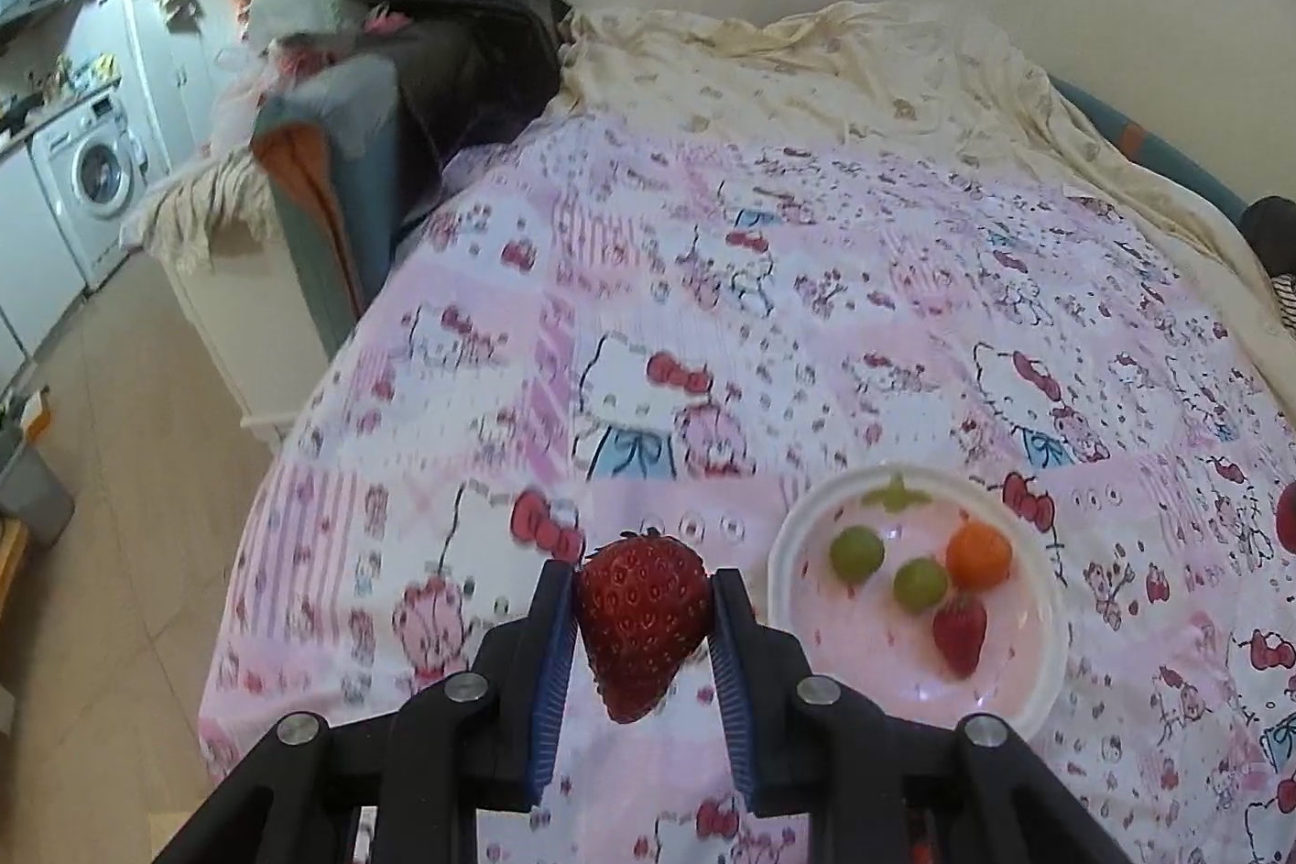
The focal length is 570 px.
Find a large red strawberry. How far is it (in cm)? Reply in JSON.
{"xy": [643, 631], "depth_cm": 10.2}
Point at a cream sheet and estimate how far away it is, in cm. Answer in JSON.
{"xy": [820, 63], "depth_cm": 105.7}
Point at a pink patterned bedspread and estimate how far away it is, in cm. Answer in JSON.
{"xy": [728, 292], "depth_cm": 45.7}
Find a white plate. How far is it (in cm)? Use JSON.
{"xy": [1053, 640], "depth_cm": 25.3}
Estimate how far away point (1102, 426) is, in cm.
36.6
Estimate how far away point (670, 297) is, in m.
0.443
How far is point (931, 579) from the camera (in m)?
0.282
